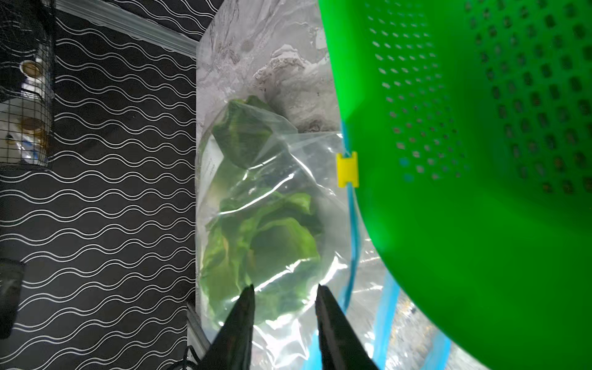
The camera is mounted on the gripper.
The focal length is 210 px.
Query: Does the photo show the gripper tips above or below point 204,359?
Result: The gripper tips appear above point 204,359 in the photo.
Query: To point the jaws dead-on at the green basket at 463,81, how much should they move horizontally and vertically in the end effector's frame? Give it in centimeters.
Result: It's 11.1 cm right and 8.2 cm up in the gripper's frame.
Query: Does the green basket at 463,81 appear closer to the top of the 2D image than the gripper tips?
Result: Yes.
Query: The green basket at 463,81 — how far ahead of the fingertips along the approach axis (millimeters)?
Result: 83 mm or so.
